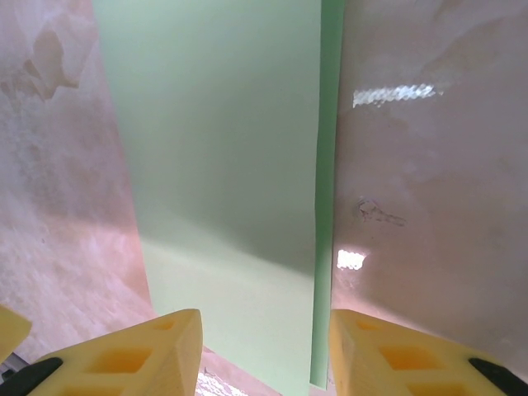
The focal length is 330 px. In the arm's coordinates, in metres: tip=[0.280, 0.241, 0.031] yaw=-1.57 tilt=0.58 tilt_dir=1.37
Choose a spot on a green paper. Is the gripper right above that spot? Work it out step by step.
Green paper: at (213, 78)
Going straight down, the gripper lands at: (301, 286)
Error right in the picture ≈ -0.032 m
Error up in the picture ≈ 0.067 m
Picture right, in the arm's axes = (cos(yaw), sin(yaw)) = (cos(-1.57), sin(-1.57)) = (0.001, -1.000)
Picture up, in the arm's axes = (-sin(yaw), cos(yaw)) = (1.000, 0.001)
Move = error right × picture right + error up × picture up = -0.032 × (0.001, -1.000) + 0.067 × (1.000, 0.001) = (0.067, 0.032) m
Target = tip + move = (0.280, 0.241) + (0.067, 0.032) = (0.347, 0.273) m
Distance to move = √(0.067² + 0.032²) = 0.074 m
Lined up (within 0.02 m)? 0.074 ≥ 0.02, so no
